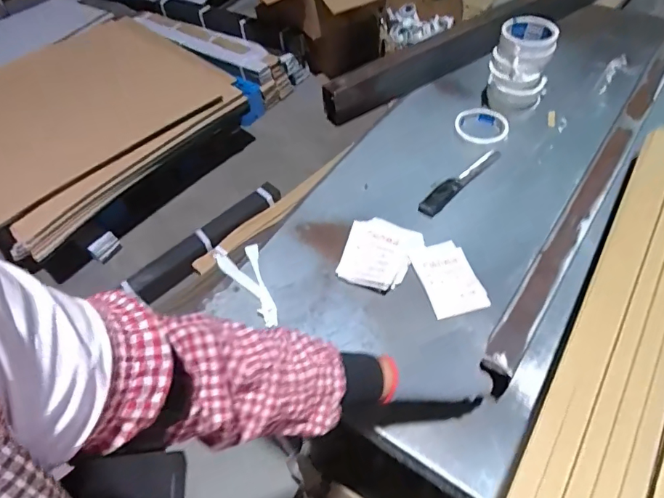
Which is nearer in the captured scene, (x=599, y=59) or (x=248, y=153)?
(x=599, y=59)

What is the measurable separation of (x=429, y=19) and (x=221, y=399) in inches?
101.49

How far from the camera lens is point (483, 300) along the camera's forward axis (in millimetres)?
627

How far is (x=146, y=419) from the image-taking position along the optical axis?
0.884ft

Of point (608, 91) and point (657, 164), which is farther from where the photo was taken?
point (608, 91)

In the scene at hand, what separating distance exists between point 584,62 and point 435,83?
0.309 m

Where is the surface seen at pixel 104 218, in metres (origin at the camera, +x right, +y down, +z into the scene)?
(-0.891, -0.118, 1.800)

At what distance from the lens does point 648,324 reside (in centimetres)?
52.6

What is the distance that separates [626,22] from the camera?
98.6 centimetres

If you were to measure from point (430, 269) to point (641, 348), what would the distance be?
0.264 m

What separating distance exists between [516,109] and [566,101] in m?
0.114

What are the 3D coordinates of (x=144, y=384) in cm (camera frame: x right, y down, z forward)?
(-10.8, 7.8, 26.5)

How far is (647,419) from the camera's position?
468mm

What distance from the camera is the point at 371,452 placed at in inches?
39.80

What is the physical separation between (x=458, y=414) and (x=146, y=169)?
1636mm

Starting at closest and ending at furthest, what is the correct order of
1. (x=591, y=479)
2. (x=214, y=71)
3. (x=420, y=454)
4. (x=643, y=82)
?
1. (x=591, y=479)
2. (x=420, y=454)
3. (x=643, y=82)
4. (x=214, y=71)

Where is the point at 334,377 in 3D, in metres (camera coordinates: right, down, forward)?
(0.002, 0.114, 0.408)

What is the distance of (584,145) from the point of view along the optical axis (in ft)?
2.654

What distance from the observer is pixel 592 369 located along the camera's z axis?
499mm

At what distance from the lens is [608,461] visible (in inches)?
17.62

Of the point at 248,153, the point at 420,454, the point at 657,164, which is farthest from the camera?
the point at 248,153

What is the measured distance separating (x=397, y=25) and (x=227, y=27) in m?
0.957
